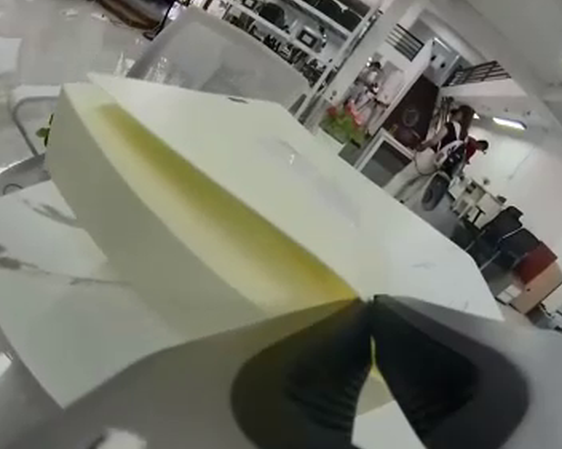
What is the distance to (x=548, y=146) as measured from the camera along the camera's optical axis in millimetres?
2343

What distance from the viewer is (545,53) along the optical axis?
4.018 feet

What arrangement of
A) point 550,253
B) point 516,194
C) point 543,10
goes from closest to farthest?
point 543,10, point 550,253, point 516,194

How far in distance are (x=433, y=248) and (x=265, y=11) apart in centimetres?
334.3

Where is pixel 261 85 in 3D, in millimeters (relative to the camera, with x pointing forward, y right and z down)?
(549, -66, -336)

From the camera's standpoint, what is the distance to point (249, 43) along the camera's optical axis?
0.55 meters

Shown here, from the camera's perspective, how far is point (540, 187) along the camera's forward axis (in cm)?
240.8

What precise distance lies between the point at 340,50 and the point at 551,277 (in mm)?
4295

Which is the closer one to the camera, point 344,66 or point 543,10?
point 543,10

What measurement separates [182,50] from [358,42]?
2.97 m

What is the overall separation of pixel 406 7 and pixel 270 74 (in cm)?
322.5

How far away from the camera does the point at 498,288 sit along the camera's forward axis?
231.4cm

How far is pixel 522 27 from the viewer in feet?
4.02

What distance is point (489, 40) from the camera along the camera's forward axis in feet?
5.85

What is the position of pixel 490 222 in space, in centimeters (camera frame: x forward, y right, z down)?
(283.5, 322.6, 9.7)

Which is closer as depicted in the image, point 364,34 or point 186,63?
point 186,63

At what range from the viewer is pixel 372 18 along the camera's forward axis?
227.6 centimetres
